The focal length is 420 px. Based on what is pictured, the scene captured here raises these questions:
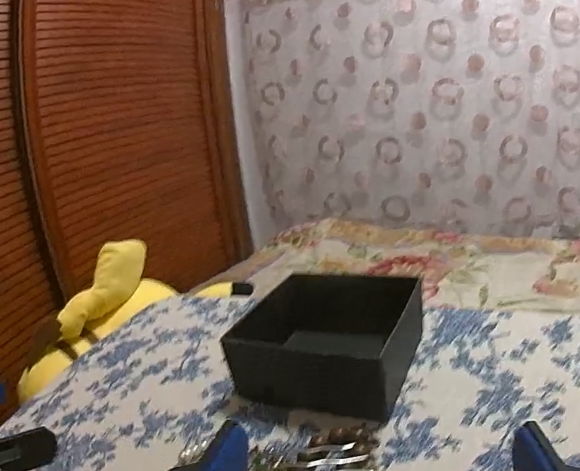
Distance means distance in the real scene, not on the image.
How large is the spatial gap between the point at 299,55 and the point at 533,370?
224.6 centimetres

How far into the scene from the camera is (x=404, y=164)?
2.125 m

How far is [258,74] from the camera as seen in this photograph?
2.337 meters

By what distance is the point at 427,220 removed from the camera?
2151mm

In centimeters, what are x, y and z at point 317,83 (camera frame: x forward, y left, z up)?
(220.9, -12.0, 85.2)

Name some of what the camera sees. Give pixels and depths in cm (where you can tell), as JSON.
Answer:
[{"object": "floral pillow", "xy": [450, 261], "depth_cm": 122.9}, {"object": "wooden wardrobe", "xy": [12, 103]}]

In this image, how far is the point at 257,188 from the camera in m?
2.536

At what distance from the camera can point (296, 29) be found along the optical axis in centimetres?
216.9

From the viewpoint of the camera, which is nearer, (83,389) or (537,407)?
(537,407)

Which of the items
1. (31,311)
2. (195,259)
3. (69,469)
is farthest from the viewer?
(195,259)

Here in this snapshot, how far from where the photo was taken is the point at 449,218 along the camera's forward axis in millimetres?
2096

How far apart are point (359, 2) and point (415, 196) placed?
1133 millimetres

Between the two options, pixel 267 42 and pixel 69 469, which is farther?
pixel 267 42

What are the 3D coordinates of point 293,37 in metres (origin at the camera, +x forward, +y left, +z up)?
(2.192, 0.036, 1.137)

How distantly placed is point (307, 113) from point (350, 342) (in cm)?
207.1

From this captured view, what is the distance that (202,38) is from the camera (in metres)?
1.352

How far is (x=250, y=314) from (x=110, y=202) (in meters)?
0.870

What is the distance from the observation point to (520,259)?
1156 mm
